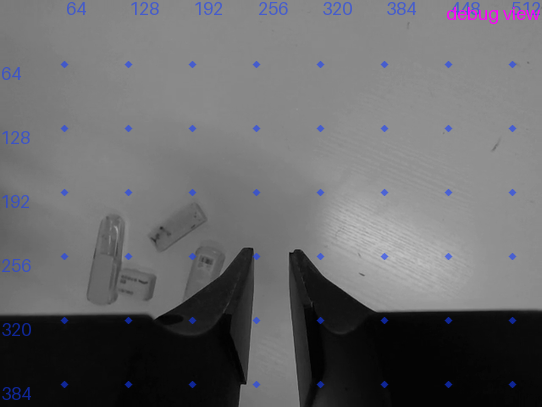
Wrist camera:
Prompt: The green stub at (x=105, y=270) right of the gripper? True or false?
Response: False.

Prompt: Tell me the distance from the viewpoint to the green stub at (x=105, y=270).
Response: About 31.4 centimetres.

